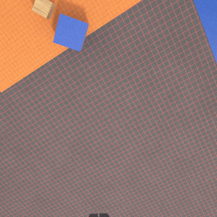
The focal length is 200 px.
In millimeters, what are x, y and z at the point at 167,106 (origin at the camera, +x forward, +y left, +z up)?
(460, -135, 5)

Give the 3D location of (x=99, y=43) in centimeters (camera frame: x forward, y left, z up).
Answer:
(40.5, 1.8, 13.5)

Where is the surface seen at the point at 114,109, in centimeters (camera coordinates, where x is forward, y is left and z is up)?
(45.7, -1.4, -0.3)

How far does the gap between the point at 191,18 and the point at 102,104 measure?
250mm

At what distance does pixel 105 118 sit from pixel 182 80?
0.191 m

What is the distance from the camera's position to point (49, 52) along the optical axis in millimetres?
406

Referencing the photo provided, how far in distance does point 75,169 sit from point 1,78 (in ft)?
0.936

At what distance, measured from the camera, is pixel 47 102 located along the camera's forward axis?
1.453 ft

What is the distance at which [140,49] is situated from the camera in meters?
0.414

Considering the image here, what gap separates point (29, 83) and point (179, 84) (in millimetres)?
334

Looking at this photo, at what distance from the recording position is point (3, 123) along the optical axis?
455mm

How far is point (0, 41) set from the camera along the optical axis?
1.288 ft

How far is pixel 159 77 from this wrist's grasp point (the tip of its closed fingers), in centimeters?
36.8

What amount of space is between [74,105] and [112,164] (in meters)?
0.186

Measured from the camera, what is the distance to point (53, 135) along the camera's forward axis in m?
0.472

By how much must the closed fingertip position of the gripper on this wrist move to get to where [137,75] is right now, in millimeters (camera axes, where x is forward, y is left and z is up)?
(321, -68, 133)

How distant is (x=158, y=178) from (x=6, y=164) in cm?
40.0

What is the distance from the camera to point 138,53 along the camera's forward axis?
0.416m

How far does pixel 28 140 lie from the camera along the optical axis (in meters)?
0.474

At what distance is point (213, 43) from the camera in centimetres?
112.9
